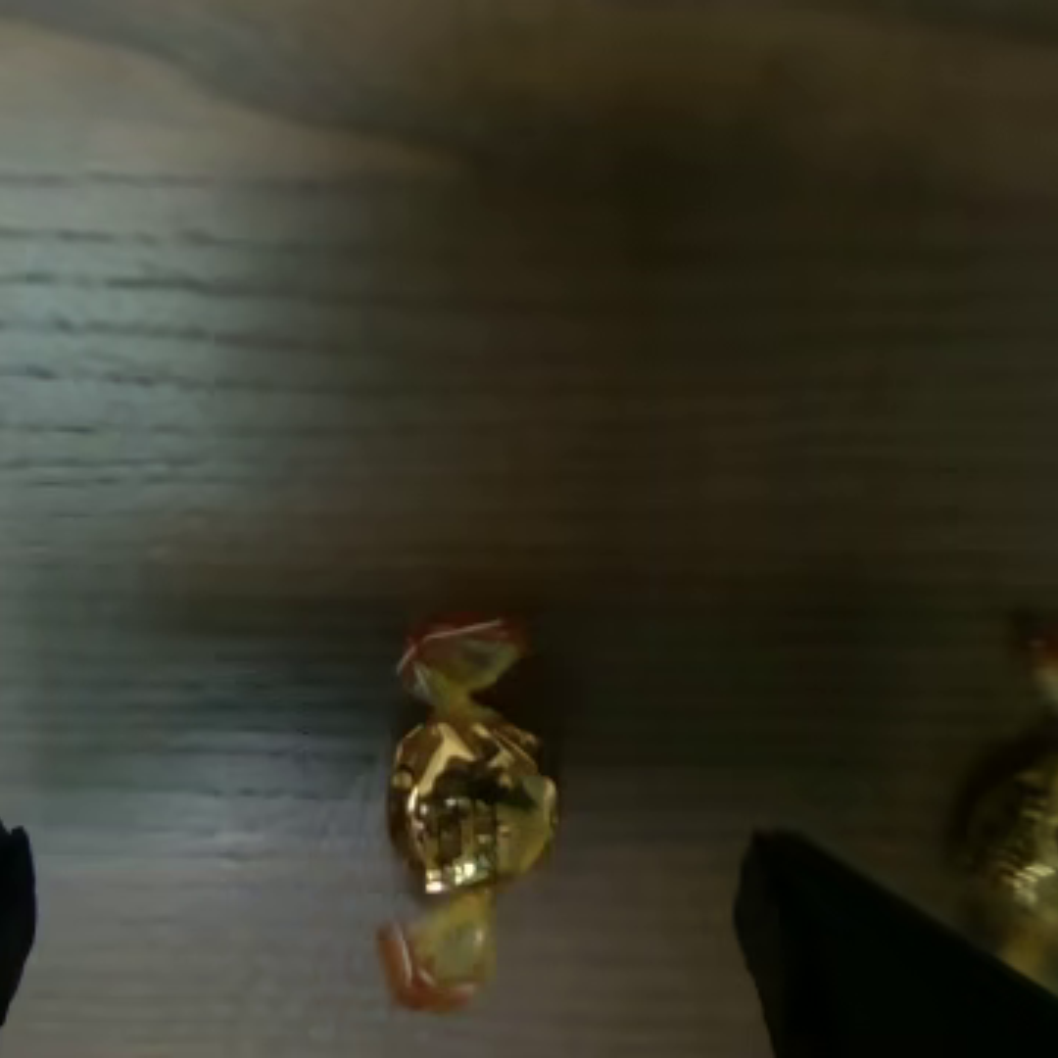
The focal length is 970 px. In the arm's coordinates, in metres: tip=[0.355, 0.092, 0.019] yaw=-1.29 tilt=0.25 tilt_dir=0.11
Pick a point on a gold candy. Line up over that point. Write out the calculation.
Gold candy: at (471, 800)
Going straight down, the gripper lands at: (394, 725)
Gap right in the picture ≈ 0.009 m
Gap up in the picture ≈ -0.007 m
Picture right, in the arm's axes = (cos(yaw), sin(yaw)) = (cos(-1.29), sin(-1.29)) = (0.277, -0.961)
Picture up, in the arm's axes = (-sin(yaw), cos(yaw)) = (0.961, 0.277)
Move = gap right · picture right + gap up · picture up = 0.009 · (0.277, -0.961) + (-0.007) · (0.961, 0.277) = (-0.004, -0.011) m
Goal = tip + move = (0.355, 0.092) + (-0.004, -0.011) = (0.351, 0.081) m
Distance to move = √((-0.004)² + (-0.011)²) = 0.012 m
Lined up before the move (within 0.02 m)? 0.012 < 0.02, so yes
